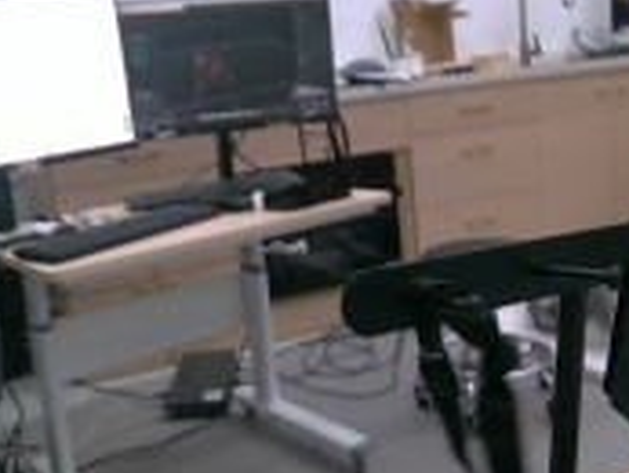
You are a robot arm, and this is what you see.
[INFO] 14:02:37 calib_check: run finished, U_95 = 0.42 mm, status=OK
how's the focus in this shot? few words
soft and a bit blurry

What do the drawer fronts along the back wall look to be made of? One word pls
Wood

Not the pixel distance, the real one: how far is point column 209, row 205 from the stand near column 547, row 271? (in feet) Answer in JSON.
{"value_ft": 4.6}

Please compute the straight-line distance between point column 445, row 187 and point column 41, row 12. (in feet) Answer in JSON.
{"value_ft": 5.8}

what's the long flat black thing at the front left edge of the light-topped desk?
a keyboard

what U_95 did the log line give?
The log gives U_95 as 0.42 mm.

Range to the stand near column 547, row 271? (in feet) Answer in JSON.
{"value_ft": 1.1}

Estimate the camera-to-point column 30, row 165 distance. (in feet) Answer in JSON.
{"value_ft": 5.2}

